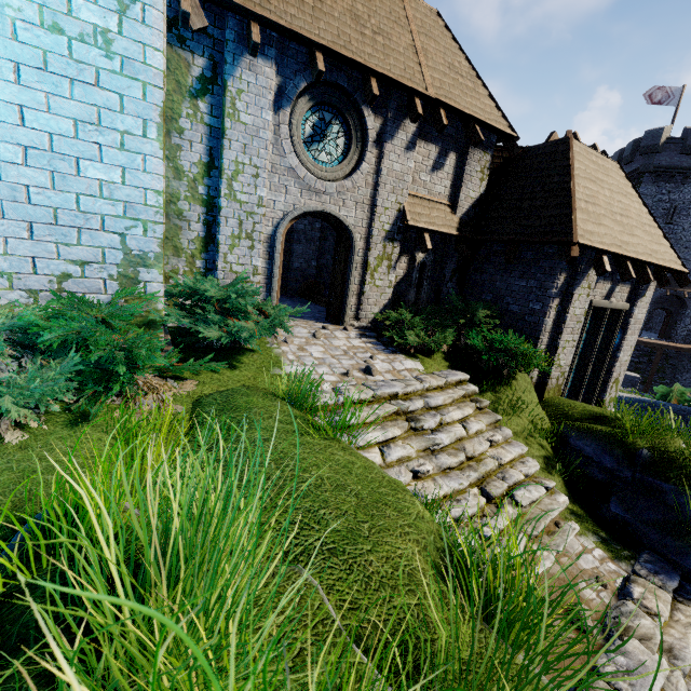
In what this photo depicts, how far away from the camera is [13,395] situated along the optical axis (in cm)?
289

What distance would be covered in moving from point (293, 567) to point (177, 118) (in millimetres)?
7852

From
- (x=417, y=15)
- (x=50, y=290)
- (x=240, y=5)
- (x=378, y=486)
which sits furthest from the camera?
(x=417, y=15)

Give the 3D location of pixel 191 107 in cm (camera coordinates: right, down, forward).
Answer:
(-298, -461, 669)

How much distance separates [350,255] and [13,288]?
6.70 m

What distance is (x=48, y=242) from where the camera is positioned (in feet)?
13.0

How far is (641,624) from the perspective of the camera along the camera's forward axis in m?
4.52

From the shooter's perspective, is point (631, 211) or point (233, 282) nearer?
point (233, 282)

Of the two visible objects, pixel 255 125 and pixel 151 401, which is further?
pixel 255 125

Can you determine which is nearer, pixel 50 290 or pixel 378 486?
pixel 378 486

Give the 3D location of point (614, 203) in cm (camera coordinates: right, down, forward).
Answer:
(794, -419, 1019)

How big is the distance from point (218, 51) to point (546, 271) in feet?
29.5

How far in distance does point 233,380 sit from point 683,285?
14.8 m

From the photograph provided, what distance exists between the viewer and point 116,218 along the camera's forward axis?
4199 mm

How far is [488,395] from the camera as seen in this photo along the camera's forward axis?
8.25 m

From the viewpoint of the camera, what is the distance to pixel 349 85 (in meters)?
7.87

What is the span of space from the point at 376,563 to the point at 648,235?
13538 mm

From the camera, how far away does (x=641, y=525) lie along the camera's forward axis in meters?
6.08

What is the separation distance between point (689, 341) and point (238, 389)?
138ft

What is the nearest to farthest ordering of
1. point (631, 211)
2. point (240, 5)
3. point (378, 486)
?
point (378, 486) < point (240, 5) < point (631, 211)

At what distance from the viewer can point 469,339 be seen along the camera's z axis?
31.0 ft

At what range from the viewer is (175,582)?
1.34 metres

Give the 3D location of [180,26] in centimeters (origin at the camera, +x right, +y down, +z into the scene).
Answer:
(-280, -543, 588)
